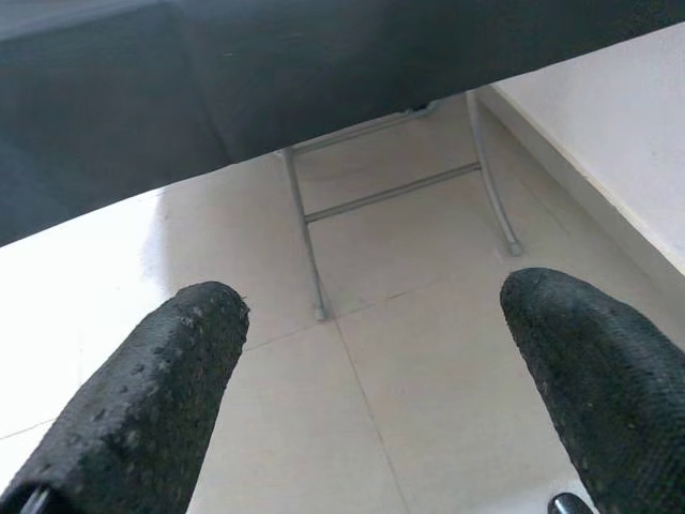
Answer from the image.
I want to know how far the spot at (145,167) is from the camera. (in m) Reply in plain English.
Seen from the camera, the spot at (145,167) lies at a depth of 0.312m.

What is the depth value of the spot at (604,453) (m)? Reply in plain English.
In camera coordinates, the spot at (604,453) has a depth of 0.068m.

Which one's further back, the spot at (6,60) or the spot at (571,444)? Reply in plain English.
Of the spot at (6,60) and the spot at (571,444), the one farther from the camera is the spot at (6,60).

Please identify which of the spot at (663,492) and the spot at (172,284) is nearest the camera. Reply in plain English.
Weighing the spot at (663,492) against the spot at (172,284) for camera distance, the nearer is the spot at (663,492).

Can you tell how far the spot at (106,267) is from the camera (m)? Reply in plain English.
Along the camera's viewing axis, the spot at (106,267) is 1.071m out.

How far apart, point to point, are the spot at (106,267) and the spot at (663,492) (m)? Reply in plain English.
The vector from the spot at (106,267) to the spot at (663,492) has a length of 1.195m.

Tell me the distance between the spot at (604,453) and the spot at (172,284). (in m) Reply in plain English.
The distance separating the spot at (604,453) and the spot at (172,284) is roughly 1.059m.

